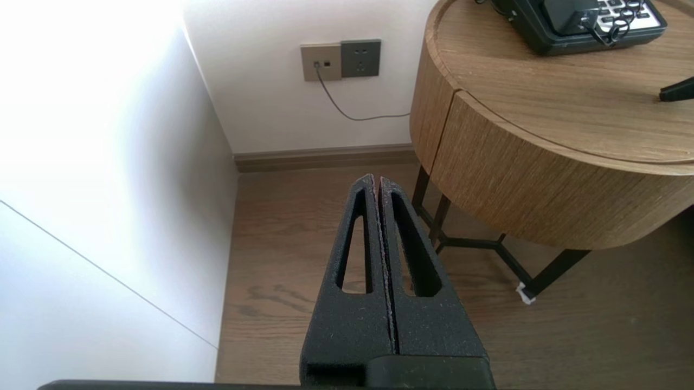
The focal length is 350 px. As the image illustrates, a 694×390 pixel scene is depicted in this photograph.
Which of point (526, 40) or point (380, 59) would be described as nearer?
point (526, 40)

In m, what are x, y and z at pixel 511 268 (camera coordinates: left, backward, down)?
(-0.372, -0.808, 0.154)

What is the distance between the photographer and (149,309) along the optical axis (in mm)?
508

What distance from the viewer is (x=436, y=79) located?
1.386 feet

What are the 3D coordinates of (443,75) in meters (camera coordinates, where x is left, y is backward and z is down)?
(-0.109, -0.405, -0.143)

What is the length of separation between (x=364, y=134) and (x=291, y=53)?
0.303 m

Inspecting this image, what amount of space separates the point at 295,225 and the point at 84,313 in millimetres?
572

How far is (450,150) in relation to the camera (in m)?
0.441

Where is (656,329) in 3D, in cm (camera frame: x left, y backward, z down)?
(-68.8, -78.8, 28.6)

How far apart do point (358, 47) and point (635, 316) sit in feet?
2.830

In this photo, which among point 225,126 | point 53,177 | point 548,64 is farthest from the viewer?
point 225,126

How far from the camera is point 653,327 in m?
0.790

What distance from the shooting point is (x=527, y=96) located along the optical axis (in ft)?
1.293

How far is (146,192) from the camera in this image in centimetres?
52.3

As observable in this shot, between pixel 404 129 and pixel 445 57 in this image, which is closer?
pixel 445 57

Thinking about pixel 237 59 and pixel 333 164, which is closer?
pixel 237 59

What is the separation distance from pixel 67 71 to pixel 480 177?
0.477 meters

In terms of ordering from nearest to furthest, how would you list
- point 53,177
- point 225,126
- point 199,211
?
point 53,177 < point 199,211 < point 225,126

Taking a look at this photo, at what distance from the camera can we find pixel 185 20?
68.0cm

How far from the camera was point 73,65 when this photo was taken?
39.2 centimetres

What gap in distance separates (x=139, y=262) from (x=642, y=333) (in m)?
1.010

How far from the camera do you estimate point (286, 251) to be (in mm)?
889

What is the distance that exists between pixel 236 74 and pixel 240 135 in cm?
18.6
